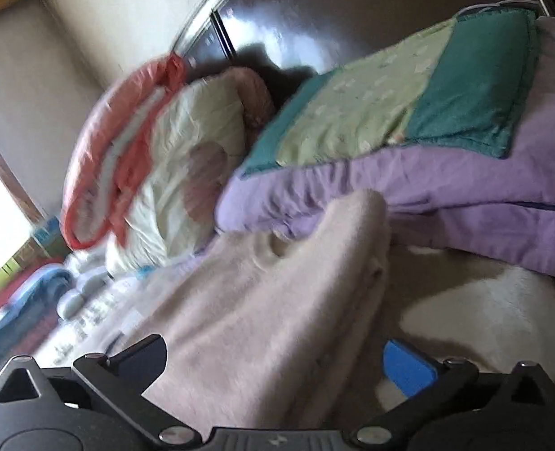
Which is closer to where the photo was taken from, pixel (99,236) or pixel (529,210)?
pixel (529,210)
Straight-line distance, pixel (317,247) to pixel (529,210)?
17.1 cm
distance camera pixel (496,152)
21.4 cm
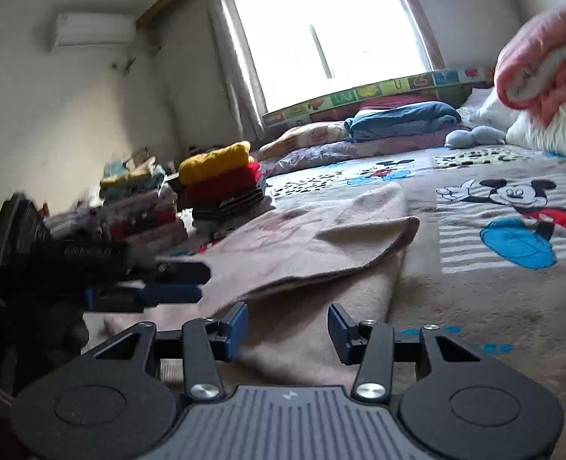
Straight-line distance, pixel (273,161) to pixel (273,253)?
127.3 cm
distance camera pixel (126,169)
183.2 cm
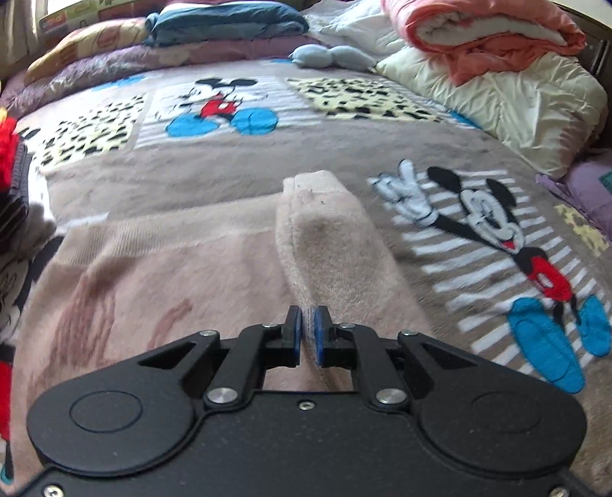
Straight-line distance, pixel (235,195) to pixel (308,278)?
15.2 cm
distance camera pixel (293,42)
80.0 cm
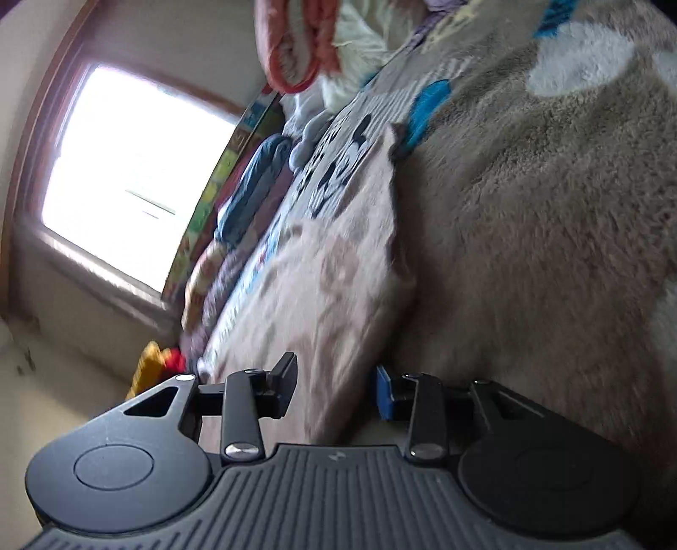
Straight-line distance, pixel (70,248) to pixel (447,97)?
236.4 cm
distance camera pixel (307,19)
59.3 cm
